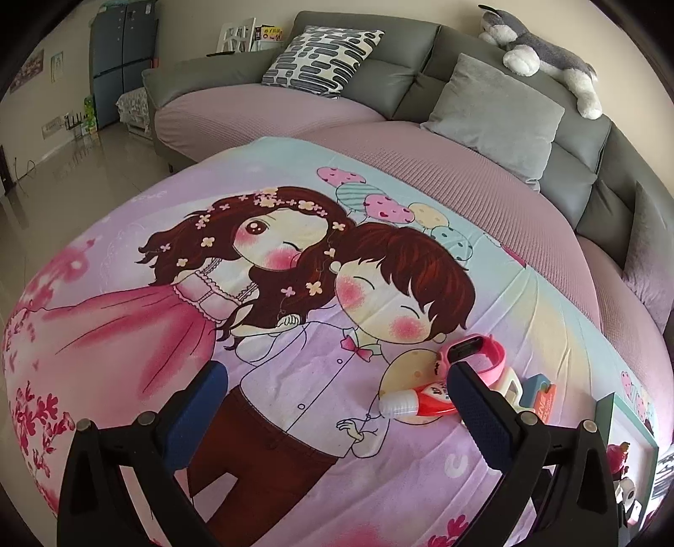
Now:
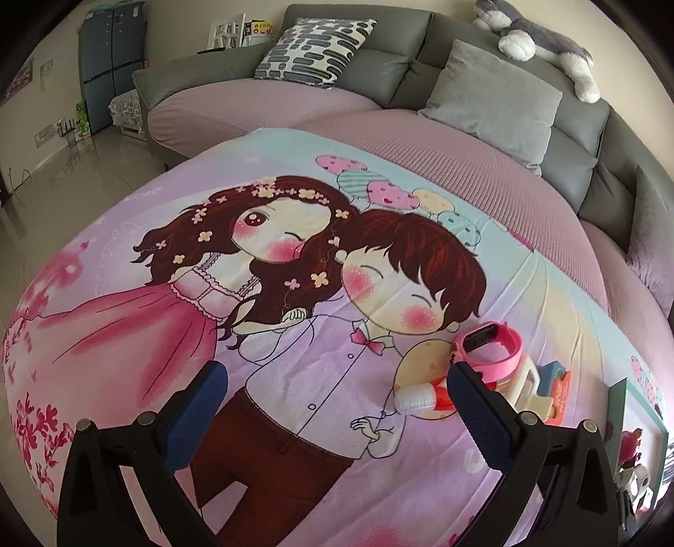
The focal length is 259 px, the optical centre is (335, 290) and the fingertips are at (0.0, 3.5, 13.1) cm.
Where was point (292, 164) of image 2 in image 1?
[293, 175]
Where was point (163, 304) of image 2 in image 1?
[165, 305]
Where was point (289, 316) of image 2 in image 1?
[283, 321]
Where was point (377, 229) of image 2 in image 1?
[371, 242]
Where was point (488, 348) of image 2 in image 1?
[473, 359]
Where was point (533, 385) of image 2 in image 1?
[516, 396]
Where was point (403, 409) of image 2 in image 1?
[387, 413]
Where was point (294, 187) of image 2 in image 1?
[294, 198]
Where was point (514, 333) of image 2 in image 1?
[498, 346]
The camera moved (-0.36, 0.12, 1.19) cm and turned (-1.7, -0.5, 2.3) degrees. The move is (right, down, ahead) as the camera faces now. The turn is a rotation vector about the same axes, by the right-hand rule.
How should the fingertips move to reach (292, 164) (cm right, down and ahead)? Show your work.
Same point in image 1: (293, 175)
Lens distortion: small
Without the rotation = (293, 175) rotated by (1.7, 0.5, -2.3) degrees = (290, 168)
Disparity in y = 168 − 164 = 4 px, too small to triangulate
Depth ≈ 28.5 cm
Right of the camera ≈ -5.3 cm
Down from the camera ≈ -15.2 cm
Offset = (right, down, depth) − fingertips = (-5.3, -15.2, 28.5) − (0.0, 3.5, 13.1) = (-5.3, -18.7, 15.4) cm
Would closing now pinch that exact spot? no
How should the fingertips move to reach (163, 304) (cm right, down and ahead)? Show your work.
Same point in image 1: (165, 305)
Lens distortion: too large to triangulate
Depth ≈ 16.2 cm
Right of the camera ≈ -12.9 cm
Down from the camera ≈ 1.1 cm
Offset = (right, down, depth) − fingertips = (-12.9, 1.1, 16.2) − (0.0, 3.5, 13.1) = (-12.9, -2.4, 3.1) cm
Would closing now pinch that exact spot? no
